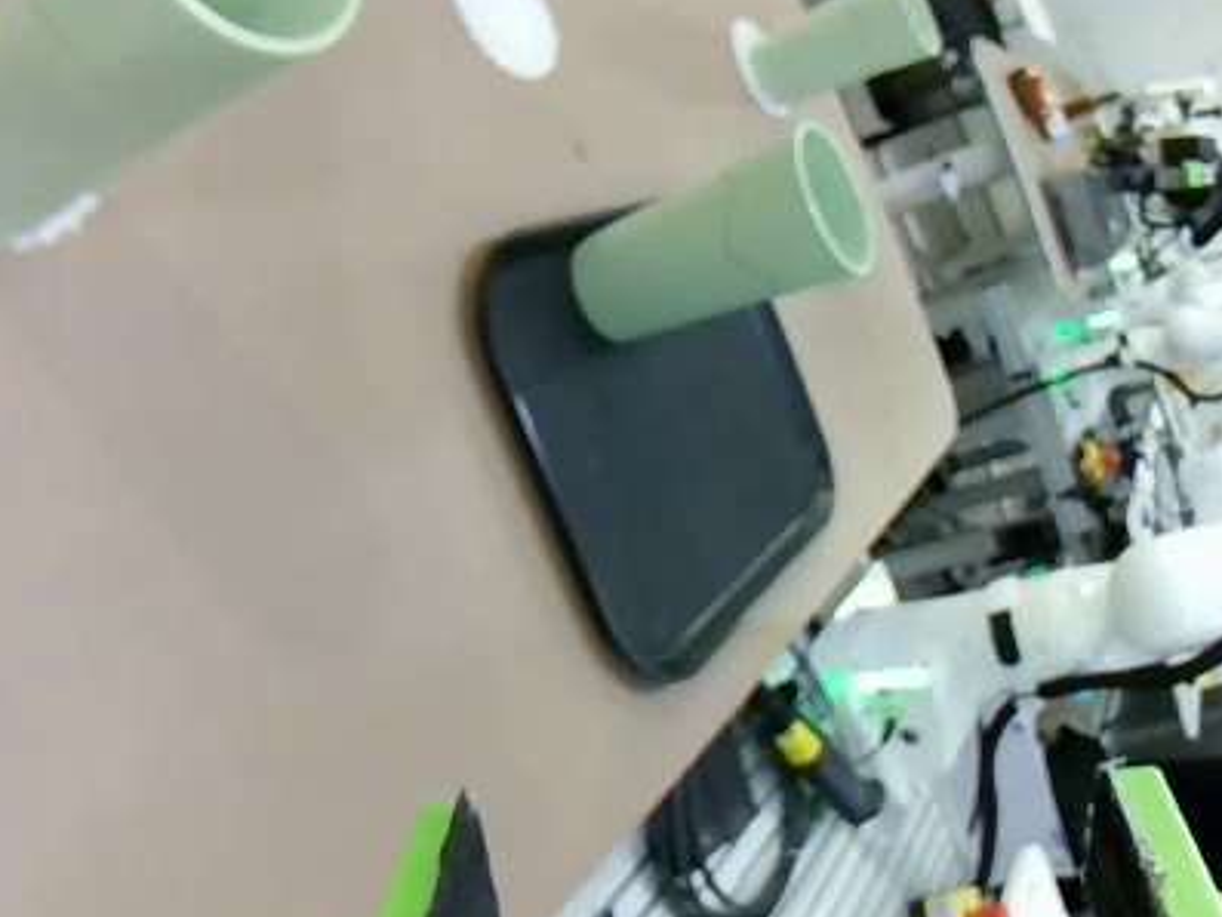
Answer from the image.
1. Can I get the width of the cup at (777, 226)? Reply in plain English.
The real-world width of the cup at (777, 226) is close to 6.9 cm.
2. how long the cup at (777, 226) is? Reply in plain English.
The true length of the cup at (777, 226), not its pixel size, is 17.1 cm.
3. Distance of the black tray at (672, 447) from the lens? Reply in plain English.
The z-distance from the camera to the black tray at (672, 447) is 69.3 cm.
